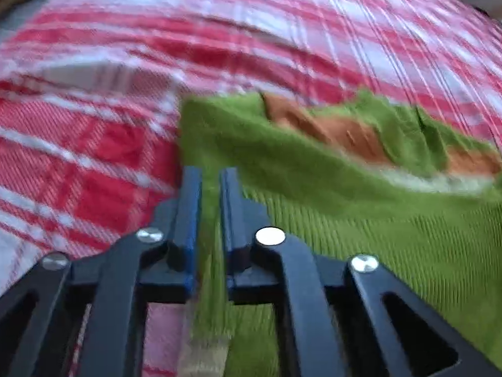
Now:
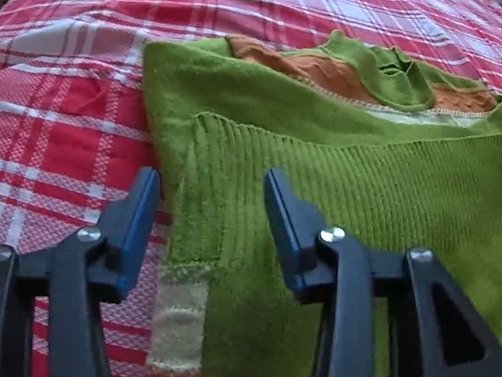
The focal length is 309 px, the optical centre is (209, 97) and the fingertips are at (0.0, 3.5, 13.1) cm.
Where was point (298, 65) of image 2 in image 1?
[327, 129]
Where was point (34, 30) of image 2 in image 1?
[67, 58]
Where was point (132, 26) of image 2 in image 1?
[168, 68]
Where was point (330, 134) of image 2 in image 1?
[350, 204]
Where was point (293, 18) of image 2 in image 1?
[323, 68]
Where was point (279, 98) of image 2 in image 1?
[308, 167]
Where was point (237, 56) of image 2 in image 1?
[272, 118]
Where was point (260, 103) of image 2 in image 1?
[290, 172]
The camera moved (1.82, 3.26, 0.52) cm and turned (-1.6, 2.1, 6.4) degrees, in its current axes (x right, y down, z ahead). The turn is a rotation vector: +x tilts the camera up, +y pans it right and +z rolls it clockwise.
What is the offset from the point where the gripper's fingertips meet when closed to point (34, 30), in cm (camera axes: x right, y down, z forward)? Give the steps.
In image 1: (67, 58)
Lens distortion: too large to triangulate
Depth ≈ 22.5 cm
Right of the camera ≈ -14.6 cm
Down from the camera ≈ -5.6 cm
Offset = (right, down, depth) − fingertips = (-14.6, -5.6, 22.5) − (0.0, 3.5, 13.1) = (-14.6, -9.1, 9.4) cm
Is that point where the fingertips would close? no
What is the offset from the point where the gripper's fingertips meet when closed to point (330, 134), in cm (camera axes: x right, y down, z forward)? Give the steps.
In image 1: (350, 204)
Lens distortion: too large to triangulate
Depth ≈ 18.8 cm
Right of the camera ≈ 7.9 cm
Down from the camera ≈ 2.4 cm
Offset = (right, down, depth) − fingertips = (7.9, 2.4, 18.8) − (0.0, 3.5, 13.1) = (7.9, -1.1, 5.7) cm
Is that point where the fingertips would close? no
